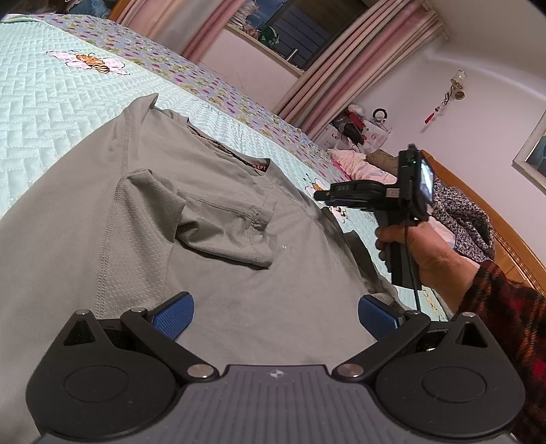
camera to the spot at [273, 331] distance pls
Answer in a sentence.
From the viewpoint of this photo, the spot at [273, 331] is 16.2cm away.
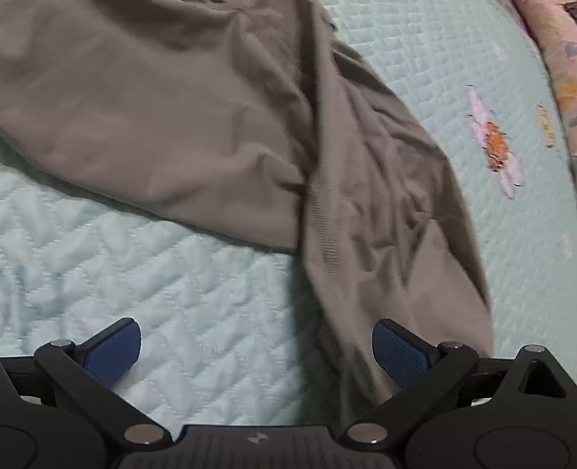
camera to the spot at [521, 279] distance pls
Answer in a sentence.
From the viewpoint of this photo, the spot at [521, 279] is 38.3cm away.
